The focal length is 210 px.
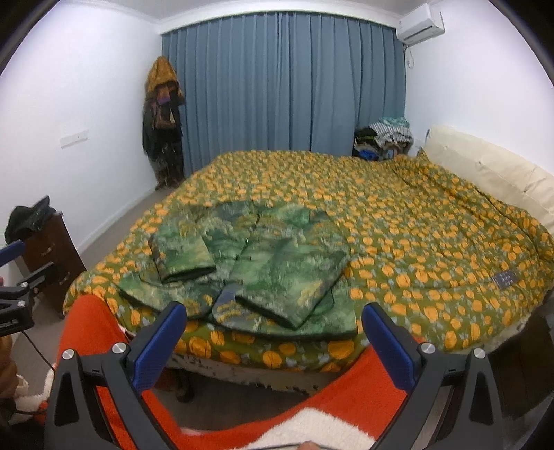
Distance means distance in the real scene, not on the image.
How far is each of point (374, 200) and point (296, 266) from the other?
73.7 cm

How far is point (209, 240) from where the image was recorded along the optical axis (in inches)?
24.19

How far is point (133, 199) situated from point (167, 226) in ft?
6.644

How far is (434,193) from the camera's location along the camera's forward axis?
98.4 cm

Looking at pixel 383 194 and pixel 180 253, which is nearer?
pixel 180 253

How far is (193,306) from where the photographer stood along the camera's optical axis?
379 mm

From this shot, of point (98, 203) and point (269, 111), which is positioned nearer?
point (98, 203)

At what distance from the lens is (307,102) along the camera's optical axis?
2.044m

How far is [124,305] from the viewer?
394mm

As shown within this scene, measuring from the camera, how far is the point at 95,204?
152.1 centimetres

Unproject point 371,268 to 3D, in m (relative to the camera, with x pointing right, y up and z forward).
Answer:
(0.267, -0.092, 0.528)

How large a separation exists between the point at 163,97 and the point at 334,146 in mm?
2064

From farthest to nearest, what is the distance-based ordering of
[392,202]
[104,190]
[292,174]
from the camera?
[104,190], [292,174], [392,202]

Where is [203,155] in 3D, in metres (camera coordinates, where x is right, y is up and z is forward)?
(-0.900, 1.033, 2.500)

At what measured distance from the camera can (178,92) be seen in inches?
71.17

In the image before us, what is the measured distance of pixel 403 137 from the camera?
75.84 inches

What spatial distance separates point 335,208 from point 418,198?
0.595m

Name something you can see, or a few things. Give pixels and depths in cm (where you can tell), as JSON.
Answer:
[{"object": "cream headboard", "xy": [485, 173]}, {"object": "green patterned jacket", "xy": [256, 267], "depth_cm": 49.7}]
